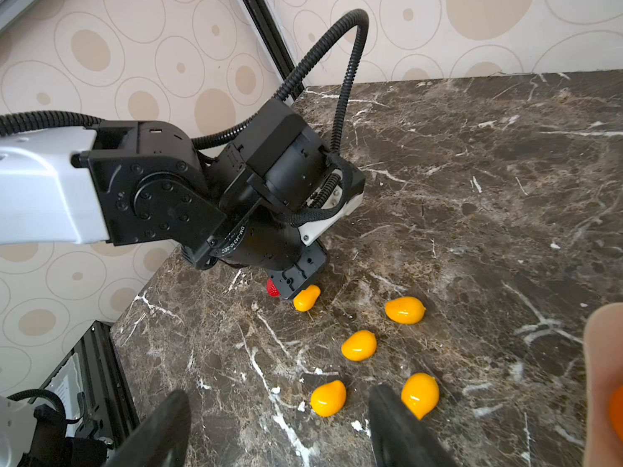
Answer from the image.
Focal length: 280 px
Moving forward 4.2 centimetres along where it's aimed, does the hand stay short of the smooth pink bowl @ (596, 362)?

yep

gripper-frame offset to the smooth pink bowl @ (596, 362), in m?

right 0.205 metres, down 0.059 metres, forward 0.064 metres

